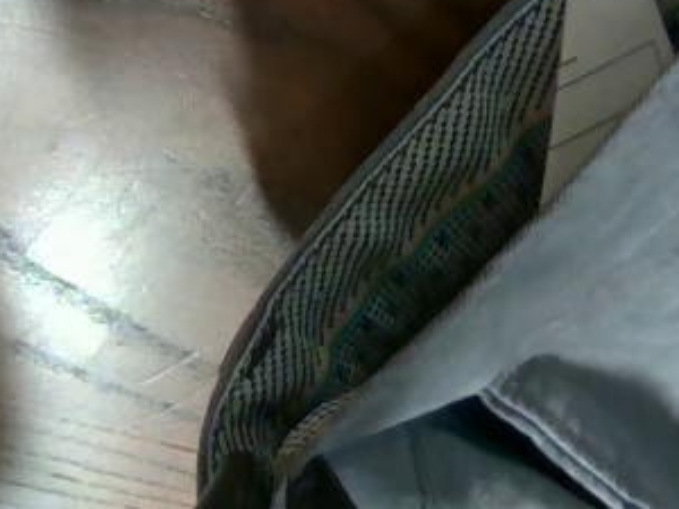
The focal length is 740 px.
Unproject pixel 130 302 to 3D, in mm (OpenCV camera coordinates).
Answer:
(-42, 9, 144)

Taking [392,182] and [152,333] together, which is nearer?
[392,182]

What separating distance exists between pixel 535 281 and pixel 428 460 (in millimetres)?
44

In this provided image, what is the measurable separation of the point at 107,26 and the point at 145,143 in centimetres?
2.1

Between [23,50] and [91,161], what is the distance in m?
0.022

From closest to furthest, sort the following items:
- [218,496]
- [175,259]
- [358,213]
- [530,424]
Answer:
[218,496], [358,213], [175,259], [530,424]

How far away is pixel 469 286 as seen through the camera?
0.132 meters

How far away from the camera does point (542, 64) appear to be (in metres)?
0.123

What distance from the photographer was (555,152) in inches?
5.10

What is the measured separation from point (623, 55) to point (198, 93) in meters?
0.071

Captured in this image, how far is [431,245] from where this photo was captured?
0.409 ft

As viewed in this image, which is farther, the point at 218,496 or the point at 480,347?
the point at 480,347

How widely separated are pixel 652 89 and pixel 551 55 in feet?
0.068

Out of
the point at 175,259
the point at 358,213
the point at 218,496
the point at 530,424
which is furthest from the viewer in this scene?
the point at 530,424

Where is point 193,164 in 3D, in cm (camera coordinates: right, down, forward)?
(-2.6, -1.6, 12.9)

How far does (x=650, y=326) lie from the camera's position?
6.62 inches

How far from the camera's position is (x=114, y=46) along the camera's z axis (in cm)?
11.3

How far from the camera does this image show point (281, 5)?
116 millimetres

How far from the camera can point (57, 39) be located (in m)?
0.110

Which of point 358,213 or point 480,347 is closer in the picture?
point 358,213

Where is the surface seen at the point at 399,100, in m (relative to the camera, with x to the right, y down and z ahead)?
(0.010, -0.027, 0.132)

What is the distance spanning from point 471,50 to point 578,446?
10.0cm

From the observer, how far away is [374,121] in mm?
133
